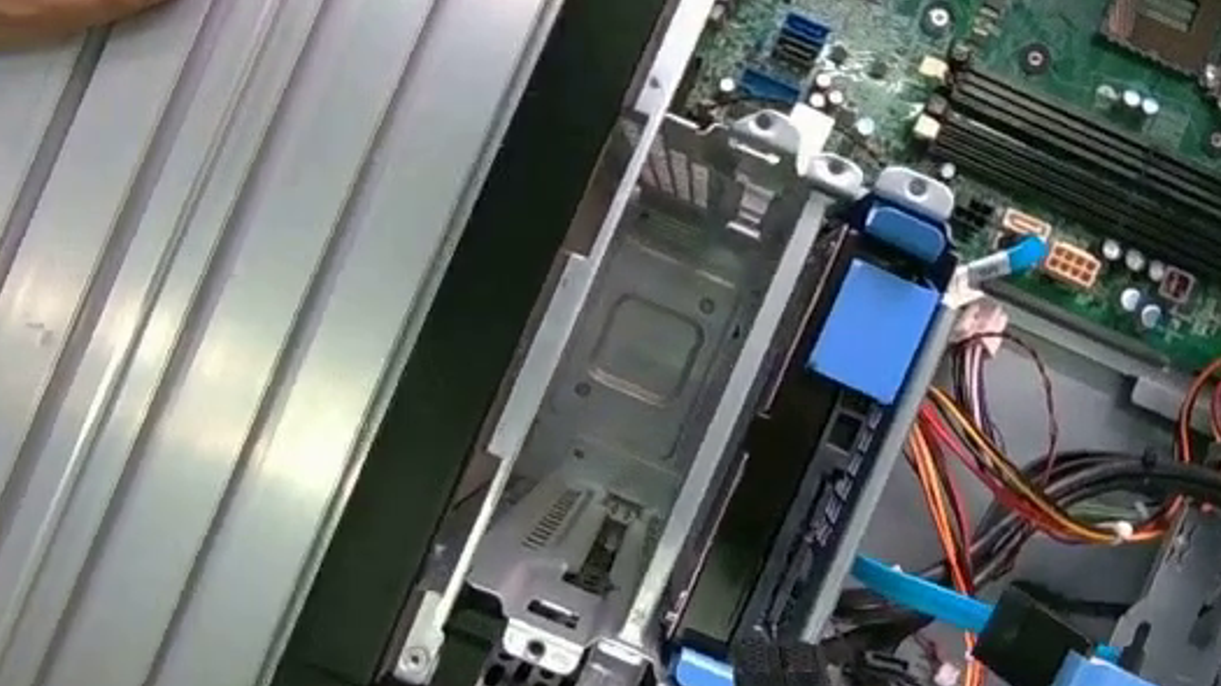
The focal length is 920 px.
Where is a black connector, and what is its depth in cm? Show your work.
Position in the image: (1026, 642)
Endpoints: (1006, 683), (1055, 615)
Size in the image = sqrt((1055 - 1006)^2 + (683 - 615)^2) = 84 px
Physical size: about 1.4 cm
Depth = focal length * physical size / size in the image = 920 * 1.4 / 84 = 15.3 cm
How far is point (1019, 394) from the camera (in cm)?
35.3
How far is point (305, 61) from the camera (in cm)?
35.6
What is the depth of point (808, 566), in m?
0.21
